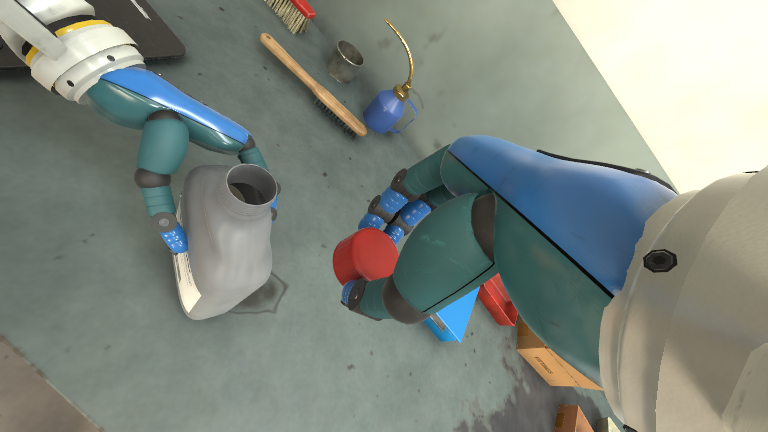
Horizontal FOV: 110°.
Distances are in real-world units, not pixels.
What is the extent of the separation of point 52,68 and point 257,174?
13.8 centimetres

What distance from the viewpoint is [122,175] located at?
0.33 meters

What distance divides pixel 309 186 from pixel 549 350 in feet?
2.09

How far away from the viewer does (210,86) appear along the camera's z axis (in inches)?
17.71

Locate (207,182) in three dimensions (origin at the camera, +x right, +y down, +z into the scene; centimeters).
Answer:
(-13.4, -2.5, 20.7)

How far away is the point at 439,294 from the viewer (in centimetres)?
9.3

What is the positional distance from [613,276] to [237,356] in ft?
1.26

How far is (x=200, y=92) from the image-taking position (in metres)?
0.43

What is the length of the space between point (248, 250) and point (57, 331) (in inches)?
8.48

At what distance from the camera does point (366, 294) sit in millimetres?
127

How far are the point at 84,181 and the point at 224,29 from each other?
38.2cm

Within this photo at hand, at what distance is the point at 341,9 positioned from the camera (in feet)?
2.28

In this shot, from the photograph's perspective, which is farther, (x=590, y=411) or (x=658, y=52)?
(x=590, y=411)

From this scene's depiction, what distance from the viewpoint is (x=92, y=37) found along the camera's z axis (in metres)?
0.18

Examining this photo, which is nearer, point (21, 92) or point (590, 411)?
point (21, 92)

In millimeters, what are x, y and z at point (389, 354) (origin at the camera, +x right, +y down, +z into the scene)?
(9, 230, 452)

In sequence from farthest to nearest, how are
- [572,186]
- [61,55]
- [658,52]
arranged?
[658,52]
[61,55]
[572,186]

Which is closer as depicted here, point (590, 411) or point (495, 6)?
point (495, 6)

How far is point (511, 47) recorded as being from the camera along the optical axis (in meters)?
0.57

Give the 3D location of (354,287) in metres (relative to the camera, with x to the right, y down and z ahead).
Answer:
(-0.015, 0.038, 0.143)

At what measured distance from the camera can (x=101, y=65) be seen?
0.18 metres

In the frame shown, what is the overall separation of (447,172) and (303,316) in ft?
1.15

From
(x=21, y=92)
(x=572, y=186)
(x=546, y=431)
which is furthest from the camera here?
(x=546, y=431)
